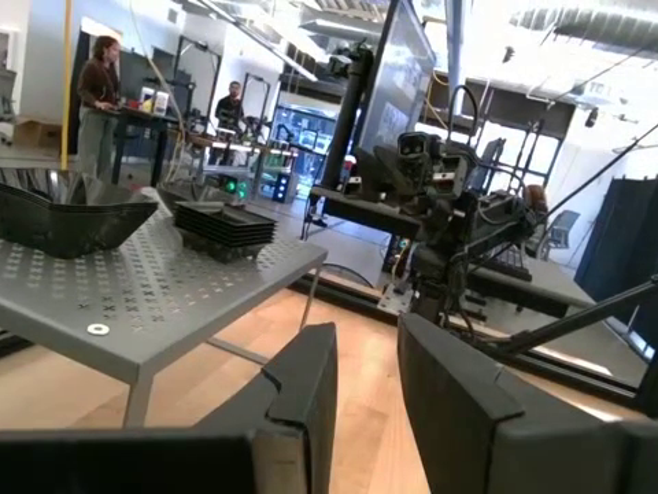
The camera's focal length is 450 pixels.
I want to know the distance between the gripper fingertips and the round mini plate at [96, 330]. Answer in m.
0.14 meters
